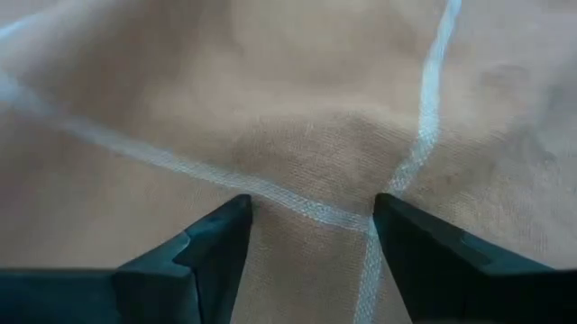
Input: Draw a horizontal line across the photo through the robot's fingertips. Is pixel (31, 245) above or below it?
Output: In the photo, pixel (31, 245) is below the robot's fingertips.
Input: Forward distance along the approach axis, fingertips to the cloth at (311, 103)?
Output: 1.9 cm in the pointing direction.
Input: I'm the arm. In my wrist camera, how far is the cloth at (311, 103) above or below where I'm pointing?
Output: It's 3.7 cm up.
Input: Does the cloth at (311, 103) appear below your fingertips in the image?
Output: No.
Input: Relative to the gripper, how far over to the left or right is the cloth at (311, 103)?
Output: About 0.2 cm left, I think.
